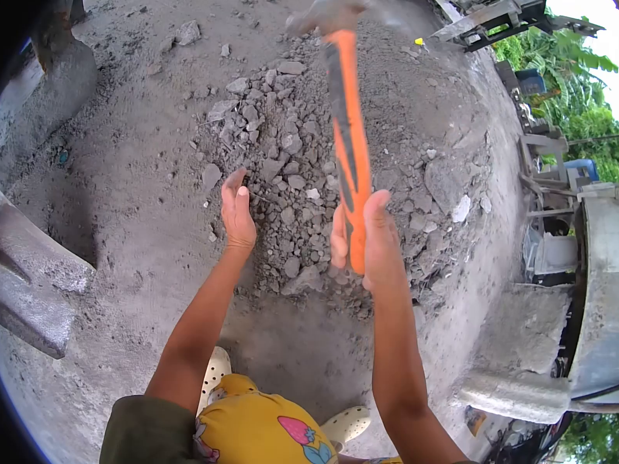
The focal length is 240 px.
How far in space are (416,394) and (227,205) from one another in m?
0.381

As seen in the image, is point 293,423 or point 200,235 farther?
point 200,235

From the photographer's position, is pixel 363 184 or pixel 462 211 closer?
pixel 363 184

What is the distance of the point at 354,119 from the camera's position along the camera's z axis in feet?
0.575

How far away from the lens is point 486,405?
60.4cm

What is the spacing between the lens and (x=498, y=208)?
964mm

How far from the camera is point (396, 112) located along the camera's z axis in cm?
46.6

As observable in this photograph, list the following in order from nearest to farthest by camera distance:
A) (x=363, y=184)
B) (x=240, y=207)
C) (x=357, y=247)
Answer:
(x=363, y=184) < (x=357, y=247) < (x=240, y=207)

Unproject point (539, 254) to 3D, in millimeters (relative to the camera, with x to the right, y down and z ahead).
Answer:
(1330, 128, 897)

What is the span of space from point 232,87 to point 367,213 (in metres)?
0.439

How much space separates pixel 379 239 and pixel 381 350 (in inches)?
5.87

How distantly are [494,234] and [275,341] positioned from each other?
111.2 centimetres

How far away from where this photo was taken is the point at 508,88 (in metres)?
1.805

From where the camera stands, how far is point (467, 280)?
786 millimetres

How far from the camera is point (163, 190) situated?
37.5 cm

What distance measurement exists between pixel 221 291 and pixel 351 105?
0.967ft

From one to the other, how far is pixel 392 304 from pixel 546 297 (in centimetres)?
119.2

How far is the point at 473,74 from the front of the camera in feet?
3.903

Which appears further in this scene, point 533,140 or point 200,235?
point 533,140

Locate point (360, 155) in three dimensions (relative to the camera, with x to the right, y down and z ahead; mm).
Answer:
(42, -64, 189)

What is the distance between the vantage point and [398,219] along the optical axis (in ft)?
1.630

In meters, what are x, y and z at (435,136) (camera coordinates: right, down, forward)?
(0.284, -0.225, 0.464)

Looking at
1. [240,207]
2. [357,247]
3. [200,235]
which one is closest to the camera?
[357,247]
